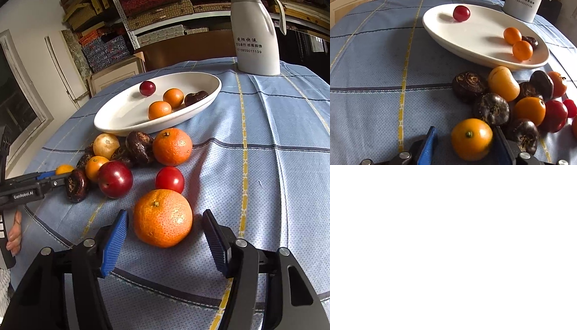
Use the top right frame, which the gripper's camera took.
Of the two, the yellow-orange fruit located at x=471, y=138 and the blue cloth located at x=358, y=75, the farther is the blue cloth.
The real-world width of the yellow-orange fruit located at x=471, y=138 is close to 0.033m.
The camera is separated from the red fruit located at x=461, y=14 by 0.252m.
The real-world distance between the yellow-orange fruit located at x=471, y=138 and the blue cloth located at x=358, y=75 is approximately 0.180m.
